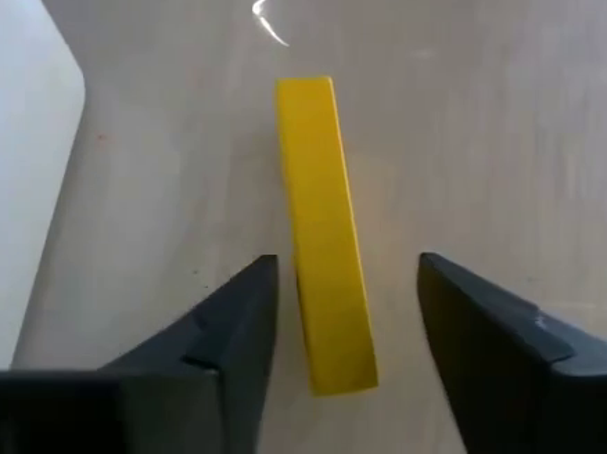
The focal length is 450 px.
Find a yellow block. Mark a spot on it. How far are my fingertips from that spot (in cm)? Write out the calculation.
Where the fingertips would meet: at (359, 277), depth ≈ 10.9 cm
Yellow block: at (326, 274), depth ≈ 9.7 cm
Ahead = object depth - fingertip depth = 9.7 - 10.9 = -1.2 cm
Right of the fingertips ≈ -0.8 cm
Down from the fingertips ≈ -0.2 cm
Total distance = √(ahead² + right² + down²) = √((-1.2)² + (-0.8)² + (-0.2)²) = 1.5 cm
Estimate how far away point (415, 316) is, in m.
0.119
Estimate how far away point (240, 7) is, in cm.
14.0
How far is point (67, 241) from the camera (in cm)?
11.9
